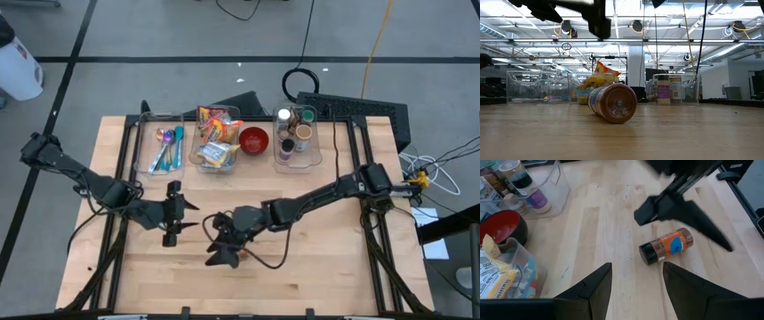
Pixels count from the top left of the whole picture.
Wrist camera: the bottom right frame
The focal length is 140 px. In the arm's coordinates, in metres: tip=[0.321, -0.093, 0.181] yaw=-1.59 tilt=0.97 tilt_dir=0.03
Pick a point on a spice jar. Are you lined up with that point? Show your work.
Spice jar: at (666, 246)
Spot straight below the gripper: (637, 311)
Offset right in the picture ≈ 0.063 m
Offset up in the picture ≈ 0.105 m
Picture right, in the arm's axes = (cos(yaw), sin(yaw)) = (cos(-1.59), sin(-1.59)) = (-0.019, -1.000)
Picture up, in the arm's axes = (-sin(yaw), cos(yaw)) = (1.000, -0.019)
Move = offset right · picture right + offset up · picture up = 0.063 · (-0.019, -1.000) + 0.105 · (1.000, -0.019) = (0.104, -0.065) m
Target = tip + move = (0.321, -0.093) + (0.104, -0.065) = (0.425, -0.158) m
Distance to move = √(0.104² + (-0.065)²) = 0.123 m
Lined up (within 0.02 m)? 0.123 ≥ 0.02, so no
